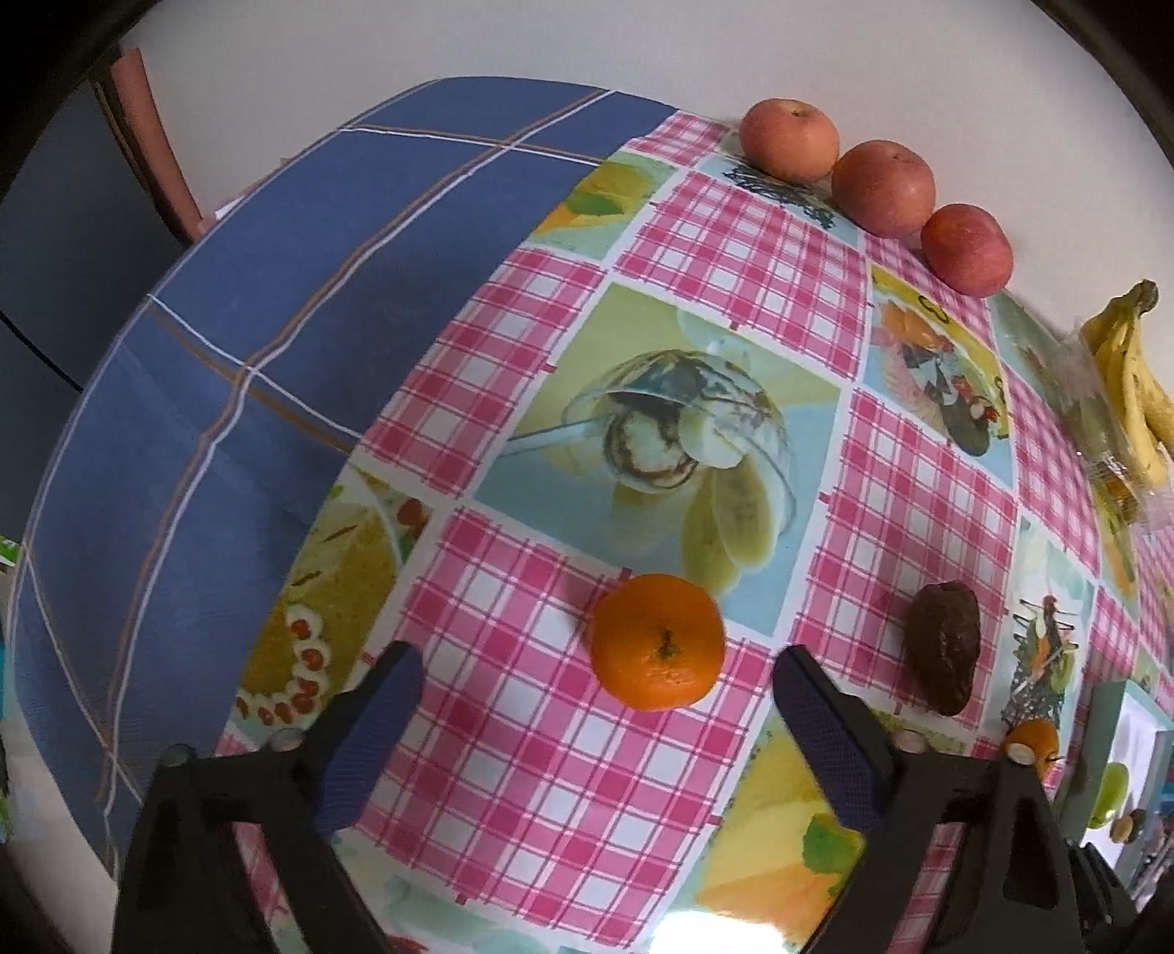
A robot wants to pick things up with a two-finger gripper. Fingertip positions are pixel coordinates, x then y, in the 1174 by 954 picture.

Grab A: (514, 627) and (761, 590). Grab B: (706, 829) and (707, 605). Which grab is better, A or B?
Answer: A

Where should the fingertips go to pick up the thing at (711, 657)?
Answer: [[640, 548], [657, 740]]

